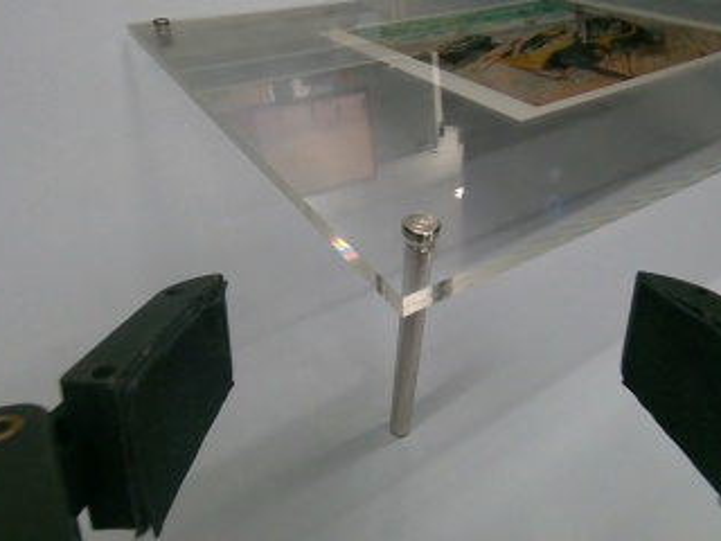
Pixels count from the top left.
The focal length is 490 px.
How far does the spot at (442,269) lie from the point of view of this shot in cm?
Estimated at 9.9 cm.
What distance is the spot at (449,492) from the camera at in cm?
Looks like 13.2 cm.
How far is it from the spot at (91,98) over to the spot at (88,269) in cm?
About 10.3 cm apart.
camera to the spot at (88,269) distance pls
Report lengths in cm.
Roughly 16.7 cm.
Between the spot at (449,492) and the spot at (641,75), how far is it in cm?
That's roughly 17.0 cm.
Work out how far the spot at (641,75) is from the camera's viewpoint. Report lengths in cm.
18.7 cm, roughly.
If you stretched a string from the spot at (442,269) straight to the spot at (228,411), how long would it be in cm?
About 7.9 cm.
